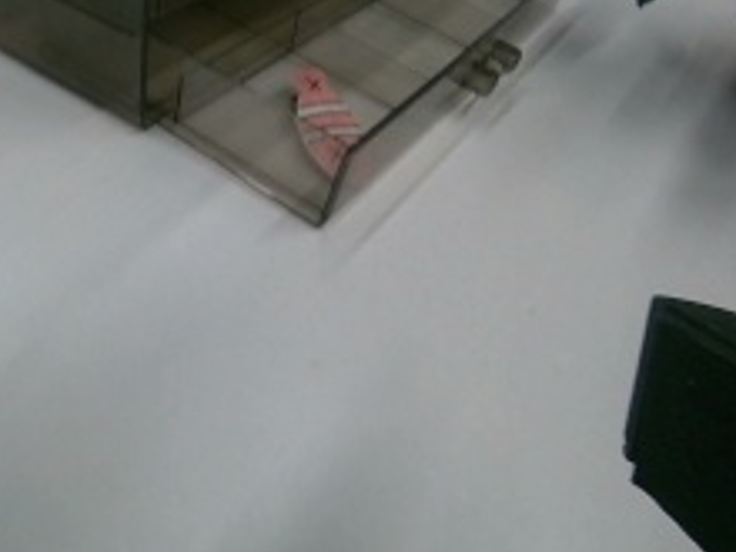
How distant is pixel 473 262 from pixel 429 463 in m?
0.077

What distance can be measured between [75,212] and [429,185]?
122mm

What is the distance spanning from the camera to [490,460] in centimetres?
19.1

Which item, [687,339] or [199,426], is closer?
[687,339]

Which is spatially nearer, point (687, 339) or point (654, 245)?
point (687, 339)

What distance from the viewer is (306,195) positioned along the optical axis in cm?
23.3

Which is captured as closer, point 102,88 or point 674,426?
point 674,426

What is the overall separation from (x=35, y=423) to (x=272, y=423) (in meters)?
0.058

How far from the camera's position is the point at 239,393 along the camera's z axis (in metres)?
0.183

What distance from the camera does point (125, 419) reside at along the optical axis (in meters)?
0.168

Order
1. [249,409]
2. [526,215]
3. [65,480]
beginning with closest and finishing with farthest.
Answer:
[65,480] < [249,409] < [526,215]

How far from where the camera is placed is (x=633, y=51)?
373 millimetres

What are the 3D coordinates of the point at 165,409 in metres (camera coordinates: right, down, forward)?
(-0.050, 0.033, 0.173)

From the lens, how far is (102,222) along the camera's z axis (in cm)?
20.8

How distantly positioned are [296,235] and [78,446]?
0.314ft

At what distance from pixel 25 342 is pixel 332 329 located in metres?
0.083

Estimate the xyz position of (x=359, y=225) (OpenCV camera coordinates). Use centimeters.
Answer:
(-0.4, -1.6, 23.8)

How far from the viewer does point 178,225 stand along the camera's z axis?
216mm

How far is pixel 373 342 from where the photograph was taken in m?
0.206

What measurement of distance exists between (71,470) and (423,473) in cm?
8.4

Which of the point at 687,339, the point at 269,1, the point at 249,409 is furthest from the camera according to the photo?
the point at 269,1

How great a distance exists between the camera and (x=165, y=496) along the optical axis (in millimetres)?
159

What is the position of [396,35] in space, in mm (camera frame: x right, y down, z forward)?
(11, -107, 329)
